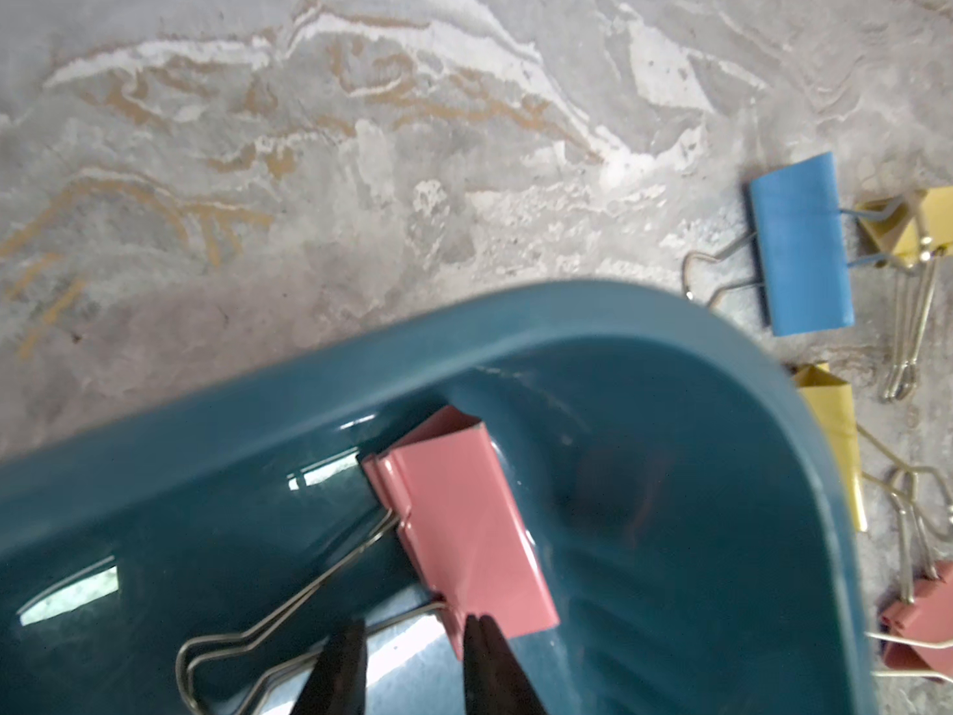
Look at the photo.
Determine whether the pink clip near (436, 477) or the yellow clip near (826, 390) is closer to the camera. pink clip
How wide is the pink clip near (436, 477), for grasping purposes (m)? 0.026
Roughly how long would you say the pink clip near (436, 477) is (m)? 0.049
